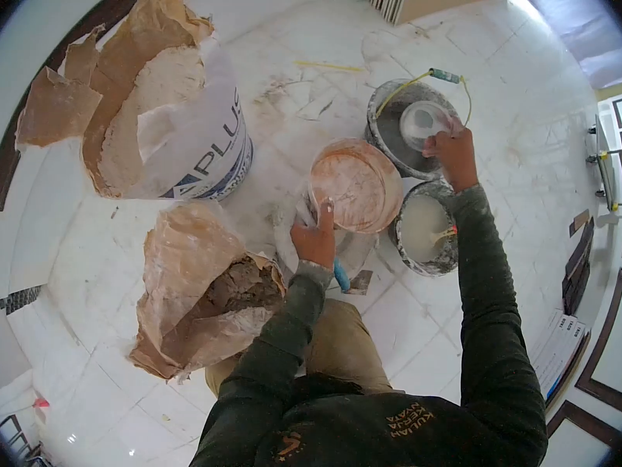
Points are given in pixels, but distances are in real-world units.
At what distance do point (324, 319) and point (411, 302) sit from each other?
1.090 ft

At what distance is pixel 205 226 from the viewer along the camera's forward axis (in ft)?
1.524

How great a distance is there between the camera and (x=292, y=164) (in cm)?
70.9

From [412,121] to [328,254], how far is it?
0.285 metres

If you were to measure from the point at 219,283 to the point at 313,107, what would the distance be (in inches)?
23.85

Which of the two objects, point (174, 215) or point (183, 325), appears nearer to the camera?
point (174, 215)

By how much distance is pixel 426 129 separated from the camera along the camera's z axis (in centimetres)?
38.4

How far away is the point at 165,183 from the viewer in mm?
268

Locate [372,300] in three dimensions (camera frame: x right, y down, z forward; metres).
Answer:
(0.194, 0.213, 0.726)

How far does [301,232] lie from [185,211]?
0.262 metres

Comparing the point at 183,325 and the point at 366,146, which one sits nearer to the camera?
the point at 366,146

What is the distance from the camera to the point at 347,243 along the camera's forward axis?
66.3cm

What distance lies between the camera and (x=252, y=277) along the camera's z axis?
2.048 ft

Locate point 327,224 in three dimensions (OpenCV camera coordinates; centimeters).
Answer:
(2.5, -1.4, 35.3)

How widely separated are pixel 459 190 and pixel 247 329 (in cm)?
48.3

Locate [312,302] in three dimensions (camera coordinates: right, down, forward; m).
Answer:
(0.003, 0.103, 0.354)

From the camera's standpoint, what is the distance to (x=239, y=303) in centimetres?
65.4

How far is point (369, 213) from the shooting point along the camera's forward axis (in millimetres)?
443

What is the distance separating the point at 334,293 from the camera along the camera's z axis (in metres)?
0.713

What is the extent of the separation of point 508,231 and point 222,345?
1.119m
